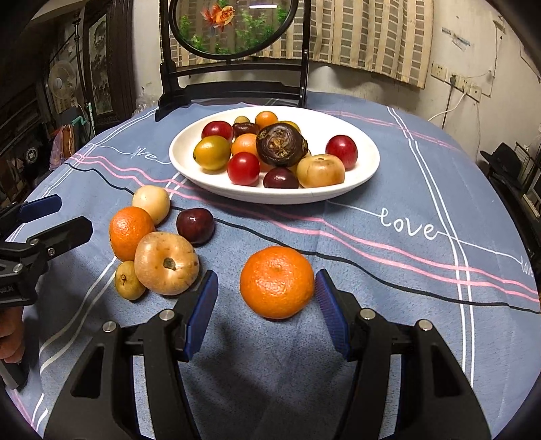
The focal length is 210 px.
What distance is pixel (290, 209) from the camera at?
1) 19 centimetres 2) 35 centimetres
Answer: 1
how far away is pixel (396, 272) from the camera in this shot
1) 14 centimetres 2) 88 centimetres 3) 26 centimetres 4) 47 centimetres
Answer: 1
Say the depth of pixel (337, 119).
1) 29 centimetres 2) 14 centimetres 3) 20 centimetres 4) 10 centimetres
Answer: 1
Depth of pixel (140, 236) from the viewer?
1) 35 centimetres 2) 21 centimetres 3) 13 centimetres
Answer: 3
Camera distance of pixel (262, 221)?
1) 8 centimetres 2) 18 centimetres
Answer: 2
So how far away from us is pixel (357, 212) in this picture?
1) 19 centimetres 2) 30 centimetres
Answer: 1
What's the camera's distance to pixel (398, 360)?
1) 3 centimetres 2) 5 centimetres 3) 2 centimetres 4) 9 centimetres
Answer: 4
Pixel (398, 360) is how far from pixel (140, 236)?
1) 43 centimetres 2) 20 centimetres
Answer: 2
